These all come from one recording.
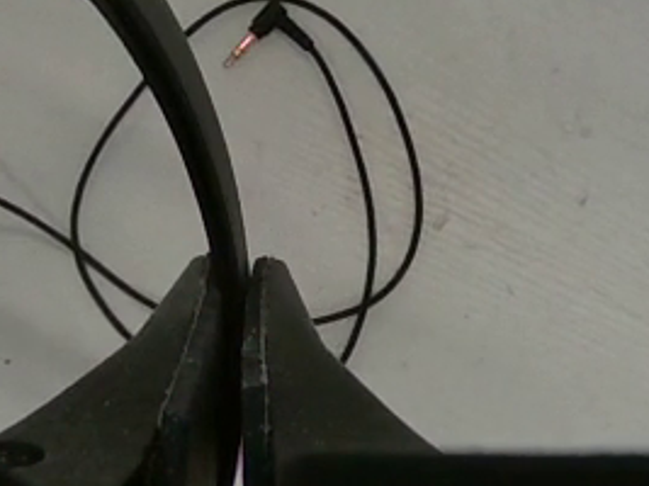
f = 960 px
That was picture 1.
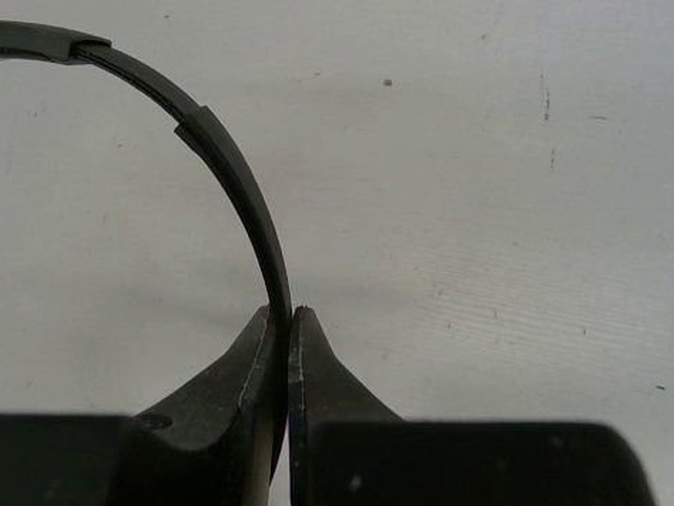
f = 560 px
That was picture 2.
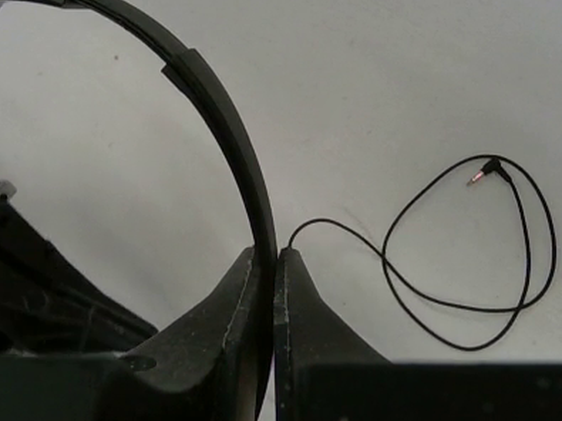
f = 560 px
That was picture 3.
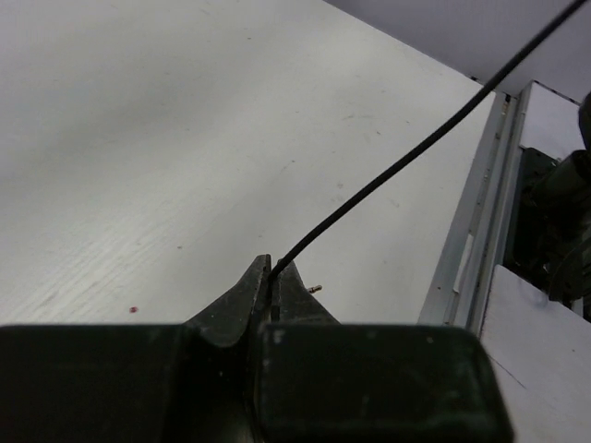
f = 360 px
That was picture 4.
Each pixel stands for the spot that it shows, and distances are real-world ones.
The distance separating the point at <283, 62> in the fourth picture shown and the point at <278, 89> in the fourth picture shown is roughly 5.5 cm.
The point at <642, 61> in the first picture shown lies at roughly 31.8 cm from the camera.
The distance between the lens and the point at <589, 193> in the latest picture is 32.2 cm.
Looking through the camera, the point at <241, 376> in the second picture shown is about 9.5 cm away.
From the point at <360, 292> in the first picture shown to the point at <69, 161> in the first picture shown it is 11.1 cm.
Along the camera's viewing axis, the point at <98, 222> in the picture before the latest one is 56.3 cm out.
